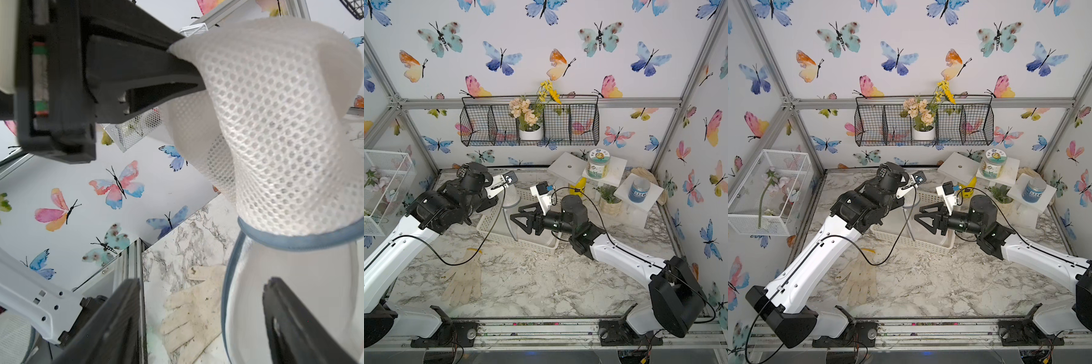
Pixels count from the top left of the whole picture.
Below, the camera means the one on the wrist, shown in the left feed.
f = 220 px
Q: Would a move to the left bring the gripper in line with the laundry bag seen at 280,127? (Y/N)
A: N
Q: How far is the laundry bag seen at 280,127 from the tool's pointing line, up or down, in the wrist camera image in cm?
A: up by 6.3 centimeters
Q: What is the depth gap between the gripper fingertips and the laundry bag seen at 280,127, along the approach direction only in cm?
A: 2.1 centimeters
